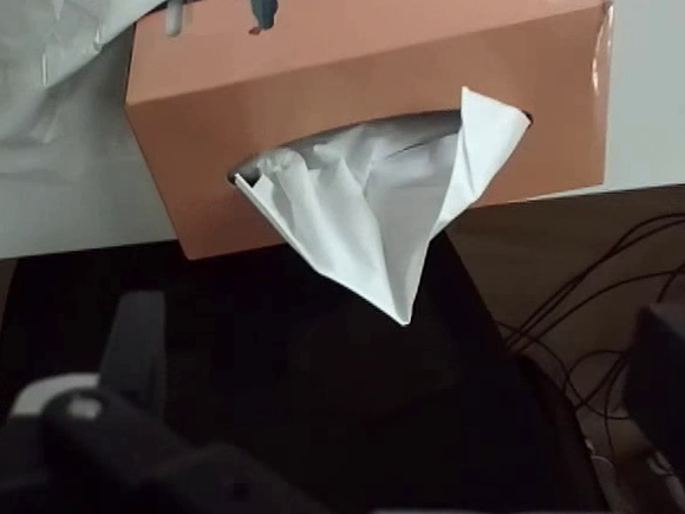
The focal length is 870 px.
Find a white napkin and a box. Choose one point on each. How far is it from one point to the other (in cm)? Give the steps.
White napkin: at (367, 184), depth ≈ 43.0 cm
Box: at (341, 31), depth ≈ 42.6 cm
Gap in the image plane ≈ 7.7 cm
Depth gap = 43.0 - 42.6 = 0.4 cm
Total distance = sqrt(gap in the image plane^2 + depth gap^2) = sqrt(7.7^2 + 0.4^2) = 7.7 cm
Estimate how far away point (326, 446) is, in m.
0.739
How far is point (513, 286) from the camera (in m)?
1.854
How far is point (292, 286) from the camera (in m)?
0.812
